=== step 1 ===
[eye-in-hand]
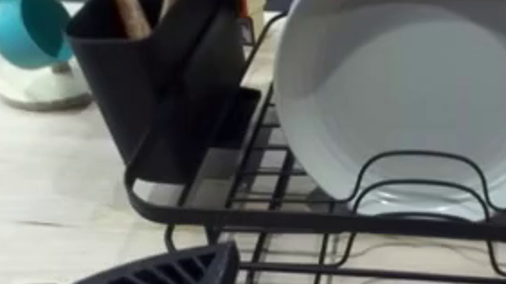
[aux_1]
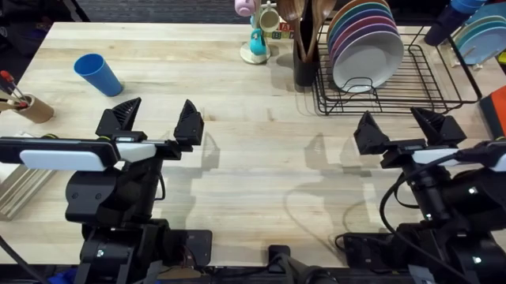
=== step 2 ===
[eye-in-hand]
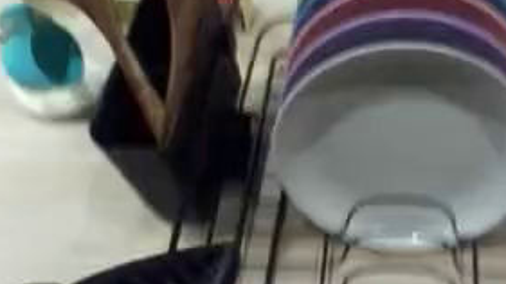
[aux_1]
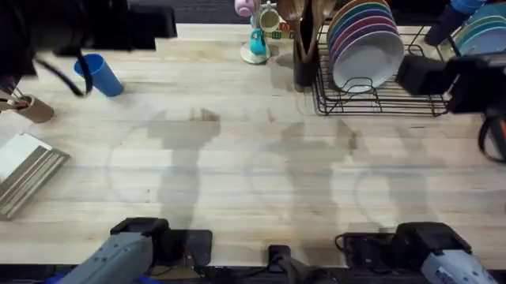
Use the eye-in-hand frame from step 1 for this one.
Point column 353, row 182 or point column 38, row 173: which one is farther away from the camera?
point column 38, row 173

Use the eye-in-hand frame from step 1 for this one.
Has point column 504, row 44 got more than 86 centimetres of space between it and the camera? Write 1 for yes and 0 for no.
0

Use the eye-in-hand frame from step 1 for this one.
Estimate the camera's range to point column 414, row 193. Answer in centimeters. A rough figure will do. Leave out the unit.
39

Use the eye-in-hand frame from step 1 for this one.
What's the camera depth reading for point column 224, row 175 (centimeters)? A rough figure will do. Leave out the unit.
45

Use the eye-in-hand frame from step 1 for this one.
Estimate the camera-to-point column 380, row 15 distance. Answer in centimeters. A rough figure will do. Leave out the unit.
37

